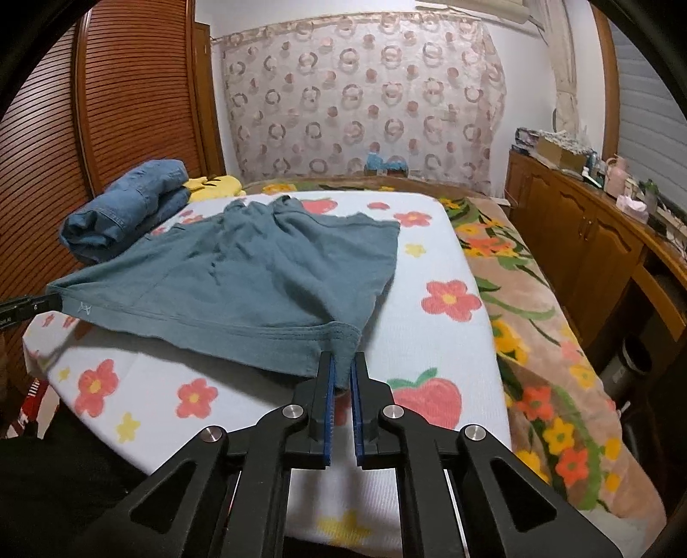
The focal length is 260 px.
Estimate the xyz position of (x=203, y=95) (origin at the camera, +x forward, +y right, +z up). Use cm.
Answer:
(104.3, -75.0, 109.8)

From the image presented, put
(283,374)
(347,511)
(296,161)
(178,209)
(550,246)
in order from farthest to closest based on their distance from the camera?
(296,161) > (550,246) > (178,209) > (283,374) > (347,511)

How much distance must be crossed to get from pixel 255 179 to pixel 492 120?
205.4 centimetres

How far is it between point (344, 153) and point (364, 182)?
2.466ft

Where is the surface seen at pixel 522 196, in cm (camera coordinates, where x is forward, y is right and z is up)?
(151.6, 130.5, 70.2)

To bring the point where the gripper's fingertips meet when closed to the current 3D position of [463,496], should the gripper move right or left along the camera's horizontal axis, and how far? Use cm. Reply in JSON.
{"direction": "right", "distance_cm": 3.3}

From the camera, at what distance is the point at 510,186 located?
168.9cm

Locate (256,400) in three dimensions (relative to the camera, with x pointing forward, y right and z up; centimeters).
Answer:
(17.5, -5.9, -7.5)

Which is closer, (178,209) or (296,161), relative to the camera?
(178,209)

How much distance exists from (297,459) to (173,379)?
6.92 inches

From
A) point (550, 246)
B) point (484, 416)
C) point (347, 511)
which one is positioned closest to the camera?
point (347, 511)

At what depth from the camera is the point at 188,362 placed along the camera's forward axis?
20.0 cm

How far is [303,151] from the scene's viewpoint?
1964 millimetres

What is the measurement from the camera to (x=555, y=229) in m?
1.145

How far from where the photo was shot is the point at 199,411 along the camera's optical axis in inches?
6.53

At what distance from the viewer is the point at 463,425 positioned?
0.152 m

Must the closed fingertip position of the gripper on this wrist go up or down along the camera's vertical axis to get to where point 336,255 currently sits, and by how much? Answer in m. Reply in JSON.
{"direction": "up", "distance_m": 0.080}

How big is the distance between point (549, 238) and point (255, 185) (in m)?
1.773

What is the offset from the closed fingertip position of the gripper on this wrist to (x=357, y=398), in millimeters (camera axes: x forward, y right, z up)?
(-36, 5, -1)

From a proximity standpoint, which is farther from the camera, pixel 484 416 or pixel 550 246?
pixel 550 246

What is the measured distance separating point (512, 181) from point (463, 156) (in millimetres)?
438

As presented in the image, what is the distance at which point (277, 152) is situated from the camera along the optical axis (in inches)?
78.91

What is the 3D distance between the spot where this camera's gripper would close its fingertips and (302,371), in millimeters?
45

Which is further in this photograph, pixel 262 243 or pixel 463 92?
pixel 463 92

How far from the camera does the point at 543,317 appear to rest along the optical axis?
522mm

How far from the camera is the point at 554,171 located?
106.9cm

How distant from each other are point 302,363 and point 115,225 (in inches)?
16.25
